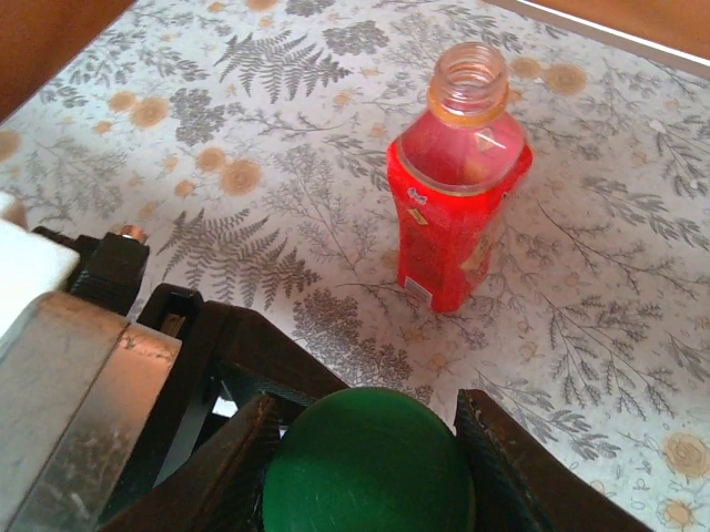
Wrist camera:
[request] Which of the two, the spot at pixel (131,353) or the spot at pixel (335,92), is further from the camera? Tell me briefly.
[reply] The spot at pixel (335,92) is the more distant one.
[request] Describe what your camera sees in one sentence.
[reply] A clear bottle with a red wrapper and no cap stands on a surface with a grey fern and plant pattern, while my dark gripper holds a round green object in the foreground.
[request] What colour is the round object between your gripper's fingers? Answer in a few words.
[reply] Dark green.
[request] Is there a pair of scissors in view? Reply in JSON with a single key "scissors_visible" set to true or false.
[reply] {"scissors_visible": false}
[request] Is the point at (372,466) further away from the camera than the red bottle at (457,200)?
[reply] no
